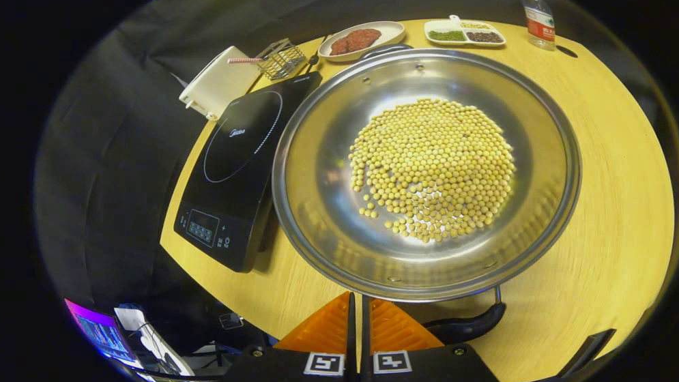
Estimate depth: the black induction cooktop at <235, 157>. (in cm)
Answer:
About 31.4 cm
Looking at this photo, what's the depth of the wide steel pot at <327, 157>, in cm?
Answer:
About 23.4 cm
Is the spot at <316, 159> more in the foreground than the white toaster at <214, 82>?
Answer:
Yes
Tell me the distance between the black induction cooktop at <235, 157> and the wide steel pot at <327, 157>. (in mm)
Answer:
About 172 mm
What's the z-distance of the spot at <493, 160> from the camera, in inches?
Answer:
About 6.6 in
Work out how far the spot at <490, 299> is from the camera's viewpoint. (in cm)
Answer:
About 13.9 cm
